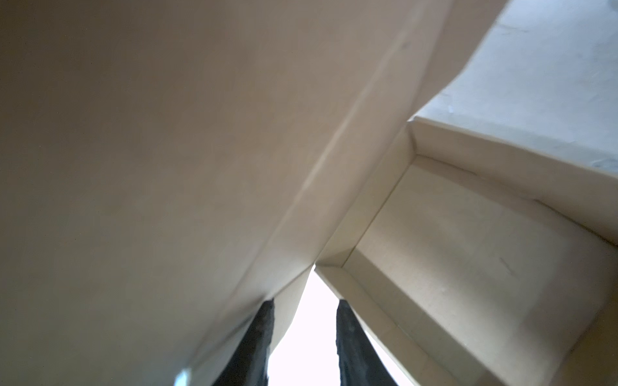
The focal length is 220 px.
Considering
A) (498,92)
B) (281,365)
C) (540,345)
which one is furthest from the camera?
(281,365)

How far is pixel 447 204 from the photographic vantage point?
0.20 m

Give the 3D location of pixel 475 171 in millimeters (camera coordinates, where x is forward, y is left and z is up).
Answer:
(194, -145, 18)

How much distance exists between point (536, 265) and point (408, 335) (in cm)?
10.5

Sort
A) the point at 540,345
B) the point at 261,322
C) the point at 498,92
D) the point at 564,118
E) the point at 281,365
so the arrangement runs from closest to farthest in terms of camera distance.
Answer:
the point at 261,322, the point at 540,345, the point at 564,118, the point at 498,92, the point at 281,365

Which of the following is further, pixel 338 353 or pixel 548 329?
pixel 548 329

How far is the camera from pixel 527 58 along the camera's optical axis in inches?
7.97

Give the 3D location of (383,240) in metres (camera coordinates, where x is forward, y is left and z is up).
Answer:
(0.224, -0.075, -0.045)

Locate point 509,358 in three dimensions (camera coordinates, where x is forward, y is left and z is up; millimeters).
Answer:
(156, -138, -107)

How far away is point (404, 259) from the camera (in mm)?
209

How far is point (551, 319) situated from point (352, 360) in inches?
6.83

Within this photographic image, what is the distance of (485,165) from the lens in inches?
7.17

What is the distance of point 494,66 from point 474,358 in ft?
0.79

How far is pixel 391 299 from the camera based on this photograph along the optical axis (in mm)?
205

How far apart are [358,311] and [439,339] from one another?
0.214 ft

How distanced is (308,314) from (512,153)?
228mm

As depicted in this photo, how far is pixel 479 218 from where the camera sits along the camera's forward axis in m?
0.19

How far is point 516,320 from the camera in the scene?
0.16 meters

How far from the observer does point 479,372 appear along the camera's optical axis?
0.16m

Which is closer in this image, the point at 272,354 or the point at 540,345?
the point at 540,345

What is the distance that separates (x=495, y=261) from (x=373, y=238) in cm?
9.6

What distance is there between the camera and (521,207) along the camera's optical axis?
175 mm

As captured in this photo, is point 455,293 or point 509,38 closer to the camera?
point 455,293
